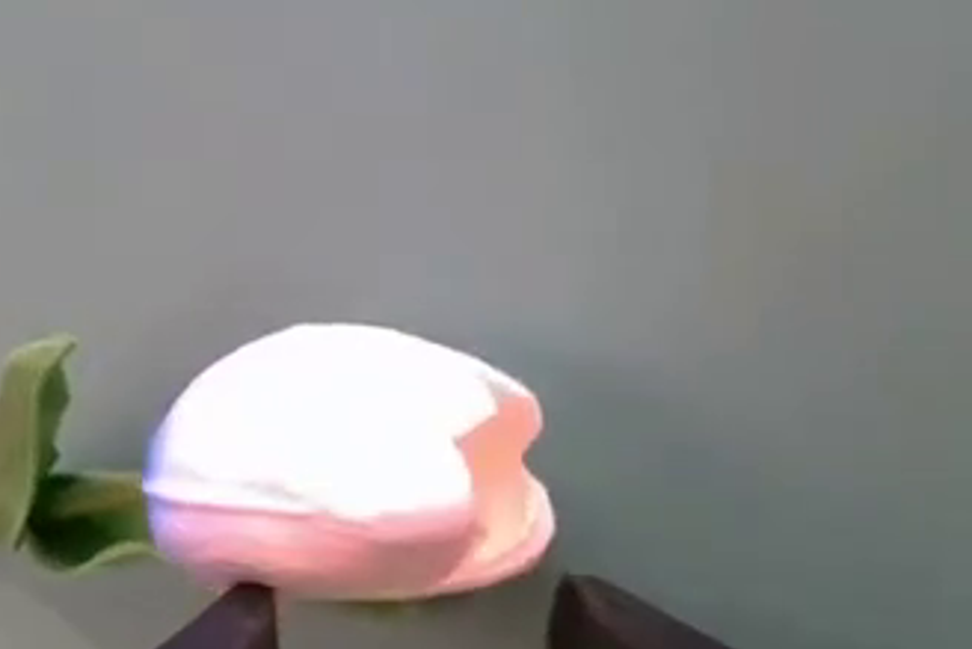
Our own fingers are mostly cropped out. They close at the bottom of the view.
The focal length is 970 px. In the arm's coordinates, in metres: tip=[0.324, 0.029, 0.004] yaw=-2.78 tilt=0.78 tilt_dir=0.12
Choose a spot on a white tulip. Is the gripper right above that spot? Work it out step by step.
White tulip: pixel (348, 463)
Spot straight below the gripper: (505, 594)
Gap right in the picture ~ -0.003 m
Gap up in the picture ~ 0.019 m
Picture right, in the arm's axes = (cos(yaw), sin(yaw)) = (cos(-2.78), sin(-2.78)) = (-0.935, -0.354)
Picture up, in the arm's axes = (-sin(yaw), cos(yaw)) = (0.354, -0.935)
Move = gap right * picture right + gap up * picture up = -0.003 * (-0.935, -0.354) + 0.019 * (0.354, -0.935) = (0.010, -0.017) m
Goal = tip + move = (0.324, 0.029) + (0.010, -0.017) = (0.334, 0.012) m
Length of the move = sqrt(0.010**2 + (-0.017)**2) = 0.01972 m
Lined up (within 0.02 m)? 0.01972 < 0.02, so yes
